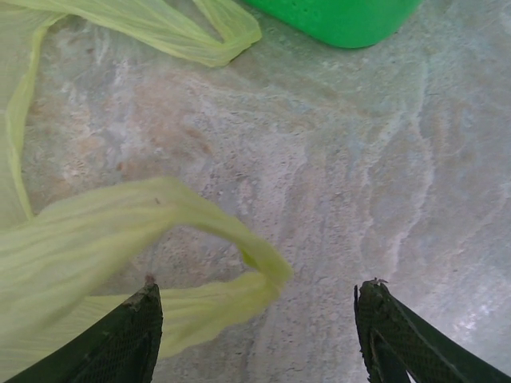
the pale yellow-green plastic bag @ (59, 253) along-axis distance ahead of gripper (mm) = 72
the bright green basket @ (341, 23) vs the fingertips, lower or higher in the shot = higher
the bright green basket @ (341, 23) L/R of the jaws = right
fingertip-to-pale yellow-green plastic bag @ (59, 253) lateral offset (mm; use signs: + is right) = -114
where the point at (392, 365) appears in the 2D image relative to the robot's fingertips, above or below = below
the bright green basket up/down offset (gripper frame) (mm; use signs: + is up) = +77
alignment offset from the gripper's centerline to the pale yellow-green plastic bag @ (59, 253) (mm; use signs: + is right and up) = (-114, -39)
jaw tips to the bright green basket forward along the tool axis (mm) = 121
